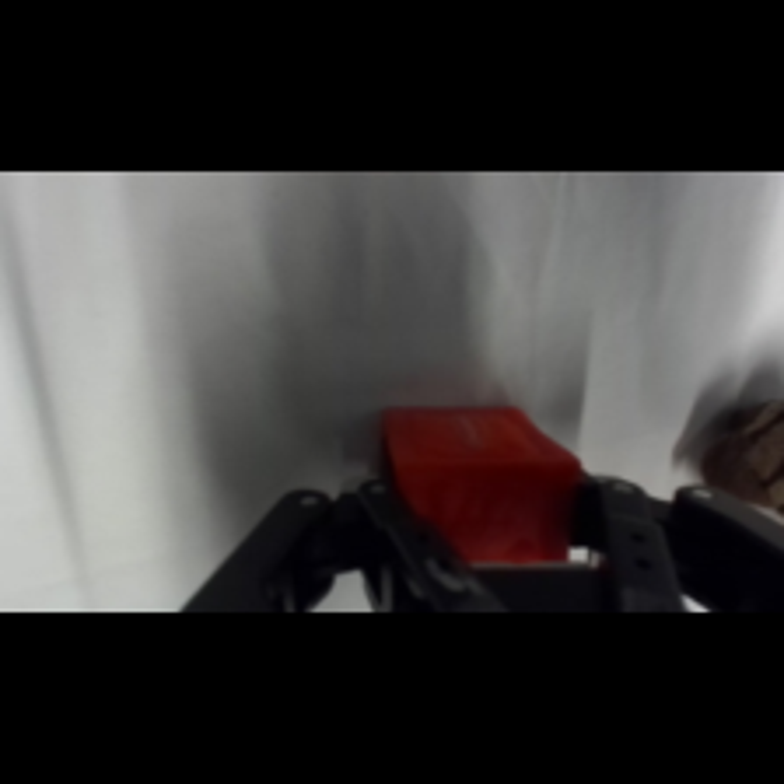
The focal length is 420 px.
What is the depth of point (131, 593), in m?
0.172
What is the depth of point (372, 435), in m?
0.165
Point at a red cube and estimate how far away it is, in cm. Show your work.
Pixel: (477, 481)
Endpoints: (397, 484), (575, 484)
Size in pixels = 575 − 397 = 178 px
Actual size ≈ 5.1 cm
Depth = focal length × actual size ÷ size in pixels = 420 × 5.1 ÷ 178 = 12.0 cm
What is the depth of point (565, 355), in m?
0.165
